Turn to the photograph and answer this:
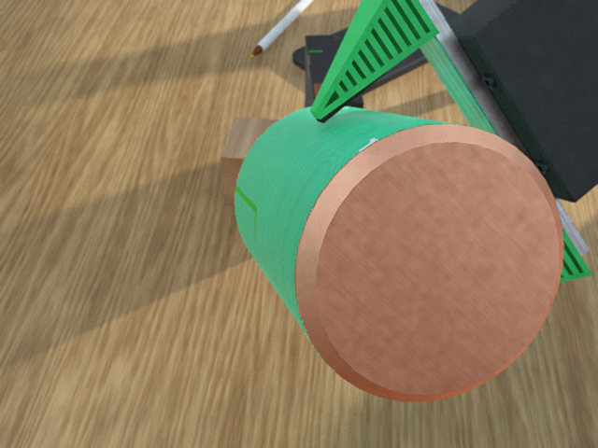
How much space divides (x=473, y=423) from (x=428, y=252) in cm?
18.5

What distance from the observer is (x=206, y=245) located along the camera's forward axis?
0.411 meters

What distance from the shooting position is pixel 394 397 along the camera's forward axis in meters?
0.182

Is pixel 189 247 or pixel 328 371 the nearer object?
pixel 328 371

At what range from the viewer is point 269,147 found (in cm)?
23.9

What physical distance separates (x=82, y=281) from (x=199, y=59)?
9.39 inches

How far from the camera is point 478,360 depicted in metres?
0.183

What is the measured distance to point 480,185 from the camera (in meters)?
0.173

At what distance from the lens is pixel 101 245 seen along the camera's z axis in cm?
41.1

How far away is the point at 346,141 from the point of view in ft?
0.603

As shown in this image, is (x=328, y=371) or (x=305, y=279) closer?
(x=305, y=279)

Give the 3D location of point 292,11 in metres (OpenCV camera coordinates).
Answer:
(-0.005, -0.183, 0.600)

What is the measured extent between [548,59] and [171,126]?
0.329m

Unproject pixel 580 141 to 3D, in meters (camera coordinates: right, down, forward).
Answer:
(0.089, -0.026, 0.221)

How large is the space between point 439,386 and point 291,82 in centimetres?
38.6

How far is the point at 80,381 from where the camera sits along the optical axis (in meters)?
0.345

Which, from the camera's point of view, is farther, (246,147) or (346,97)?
(246,147)
